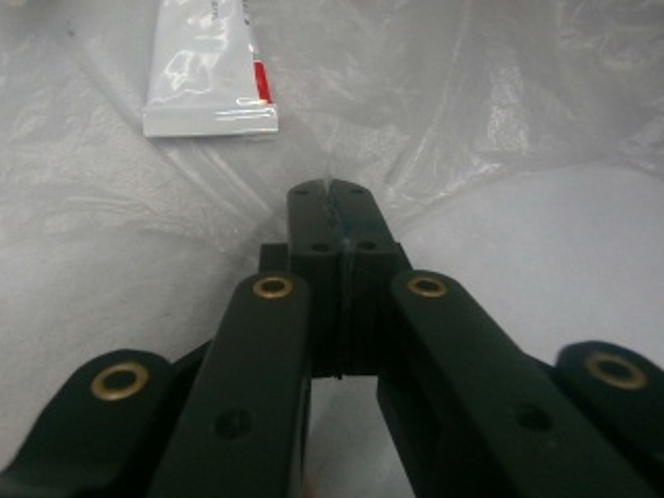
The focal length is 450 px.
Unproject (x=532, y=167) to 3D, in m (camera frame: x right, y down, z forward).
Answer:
(0.056, -0.023, 0.130)

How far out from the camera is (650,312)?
116 millimetres

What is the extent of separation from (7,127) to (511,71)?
0.145 metres

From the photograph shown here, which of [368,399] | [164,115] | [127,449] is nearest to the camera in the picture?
[127,449]

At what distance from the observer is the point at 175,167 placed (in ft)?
0.364

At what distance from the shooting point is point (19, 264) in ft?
0.308

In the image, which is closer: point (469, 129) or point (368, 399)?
point (368, 399)

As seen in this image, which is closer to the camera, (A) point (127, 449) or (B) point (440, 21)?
(A) point (127, 449)

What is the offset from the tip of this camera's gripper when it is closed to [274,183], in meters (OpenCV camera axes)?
(-0.012, -0.012, 0.006)

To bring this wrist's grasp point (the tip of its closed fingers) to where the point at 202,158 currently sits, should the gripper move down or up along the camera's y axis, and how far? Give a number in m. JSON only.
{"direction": "up", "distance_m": 0.019}

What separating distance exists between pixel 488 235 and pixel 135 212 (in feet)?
0.287

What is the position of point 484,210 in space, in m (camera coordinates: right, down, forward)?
(0.040, -0.010, 0.121)

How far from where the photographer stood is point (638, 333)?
113 mm

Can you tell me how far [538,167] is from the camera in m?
0.130

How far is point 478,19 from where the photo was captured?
15.4 centimetres

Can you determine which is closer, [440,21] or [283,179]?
[283,179]

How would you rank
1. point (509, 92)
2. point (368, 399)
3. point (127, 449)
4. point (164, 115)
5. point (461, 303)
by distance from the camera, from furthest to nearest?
point (509, 92), point (164, 115), point (368, 399), point (461, 303), point (127, 449)

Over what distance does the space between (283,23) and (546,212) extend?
9.5 centimetres

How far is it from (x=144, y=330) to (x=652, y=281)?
0.125 m

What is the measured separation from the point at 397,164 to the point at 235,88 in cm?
4.8

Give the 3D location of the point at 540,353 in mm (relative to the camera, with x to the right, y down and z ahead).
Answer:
(47, 24, 105)

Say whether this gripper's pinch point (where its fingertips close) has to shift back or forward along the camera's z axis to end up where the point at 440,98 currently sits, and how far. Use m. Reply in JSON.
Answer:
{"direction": "forward", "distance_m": 0.028}

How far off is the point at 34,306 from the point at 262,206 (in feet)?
0.180

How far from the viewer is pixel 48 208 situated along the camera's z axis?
0.100 m

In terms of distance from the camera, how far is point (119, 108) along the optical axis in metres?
0.115

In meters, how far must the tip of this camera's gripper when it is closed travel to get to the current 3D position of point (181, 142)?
0.043

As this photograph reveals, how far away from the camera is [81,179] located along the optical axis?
105mm
